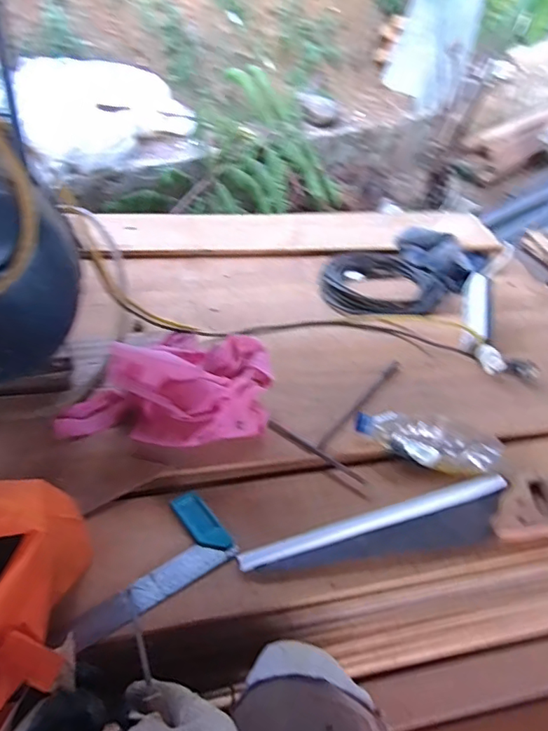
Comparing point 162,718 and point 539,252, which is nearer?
point 162,718

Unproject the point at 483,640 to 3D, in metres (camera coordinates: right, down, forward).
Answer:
(0.340, 0.449, 0.867)

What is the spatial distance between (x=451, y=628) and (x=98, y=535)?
1.783 feet

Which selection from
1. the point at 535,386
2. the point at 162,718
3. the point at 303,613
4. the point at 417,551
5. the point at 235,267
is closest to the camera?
the point at 162,718

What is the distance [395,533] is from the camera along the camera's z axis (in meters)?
0.736

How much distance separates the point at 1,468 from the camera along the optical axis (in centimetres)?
72.9

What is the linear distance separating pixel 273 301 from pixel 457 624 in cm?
76.5

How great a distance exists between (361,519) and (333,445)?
0.426 feet

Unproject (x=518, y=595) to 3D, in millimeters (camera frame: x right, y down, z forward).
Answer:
(364, 343, 800)

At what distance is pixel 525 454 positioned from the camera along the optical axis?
884 mm

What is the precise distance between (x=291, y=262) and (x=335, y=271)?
0.133 metres

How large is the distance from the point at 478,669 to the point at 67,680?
0.713 m

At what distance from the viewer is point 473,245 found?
5.134 feet

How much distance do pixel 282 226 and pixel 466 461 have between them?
2.883 feet

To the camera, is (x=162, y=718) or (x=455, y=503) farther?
(x=455, y=503)

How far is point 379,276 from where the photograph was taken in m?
1.357

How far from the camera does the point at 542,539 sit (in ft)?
2.485

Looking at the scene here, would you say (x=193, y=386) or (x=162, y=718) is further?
(x=193, y=386)

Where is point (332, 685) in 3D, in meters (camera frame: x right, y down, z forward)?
(0.060, 0.330, 0.537)

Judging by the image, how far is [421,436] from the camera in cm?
83.3

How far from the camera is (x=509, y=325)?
3.968 ft

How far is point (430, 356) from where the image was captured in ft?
3.446

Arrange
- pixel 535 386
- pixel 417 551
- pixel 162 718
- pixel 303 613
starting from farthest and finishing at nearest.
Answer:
pixel 535 386, pixel 417 551, pixel 303 613, pixel 162 718
